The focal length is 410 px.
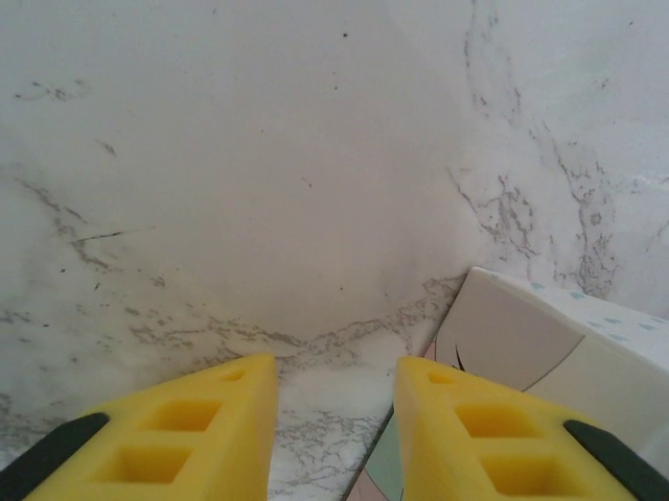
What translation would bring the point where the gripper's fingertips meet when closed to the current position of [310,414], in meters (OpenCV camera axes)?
(-0.007, 0.012, 0.008)

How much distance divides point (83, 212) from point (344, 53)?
0.165 ft

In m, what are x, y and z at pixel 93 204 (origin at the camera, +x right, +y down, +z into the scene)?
(-0.037, -0.007, 0.063)

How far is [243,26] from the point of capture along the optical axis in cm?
6.2

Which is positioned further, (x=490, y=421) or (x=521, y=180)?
(x=521, y=180)

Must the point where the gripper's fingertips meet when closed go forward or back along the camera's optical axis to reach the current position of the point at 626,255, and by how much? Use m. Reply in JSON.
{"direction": "forward", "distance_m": 0.044}

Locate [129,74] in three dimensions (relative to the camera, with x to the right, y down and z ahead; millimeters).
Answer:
(-29, -25, 58)

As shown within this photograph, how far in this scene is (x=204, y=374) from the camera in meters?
0.079

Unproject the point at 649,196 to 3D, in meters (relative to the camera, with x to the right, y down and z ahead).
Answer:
(0.103, -0.017, 0.131)

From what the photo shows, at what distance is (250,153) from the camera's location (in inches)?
2.77

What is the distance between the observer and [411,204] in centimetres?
9.0

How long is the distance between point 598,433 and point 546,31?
0.079m

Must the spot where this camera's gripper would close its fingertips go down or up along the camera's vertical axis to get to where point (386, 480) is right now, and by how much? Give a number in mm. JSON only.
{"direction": "down", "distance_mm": 35}

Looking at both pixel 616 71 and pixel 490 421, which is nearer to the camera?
pixel 490 421

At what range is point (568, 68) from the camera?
9.4cm

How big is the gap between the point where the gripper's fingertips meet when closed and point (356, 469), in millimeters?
45

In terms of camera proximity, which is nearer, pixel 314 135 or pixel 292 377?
pixel 314 135

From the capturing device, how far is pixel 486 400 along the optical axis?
7.0 cm

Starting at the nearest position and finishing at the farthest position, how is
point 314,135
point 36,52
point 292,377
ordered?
point 36,52
point 314,135
point 292,377

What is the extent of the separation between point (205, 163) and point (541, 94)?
0.077 m

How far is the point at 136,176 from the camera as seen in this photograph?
0.210 feet

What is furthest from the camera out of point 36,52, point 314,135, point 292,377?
point 292,377

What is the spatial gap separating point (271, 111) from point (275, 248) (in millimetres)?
26

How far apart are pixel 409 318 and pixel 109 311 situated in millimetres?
68

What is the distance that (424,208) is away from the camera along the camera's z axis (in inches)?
3.62

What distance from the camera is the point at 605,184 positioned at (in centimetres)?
11.8

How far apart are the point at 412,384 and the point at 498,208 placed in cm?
5.1
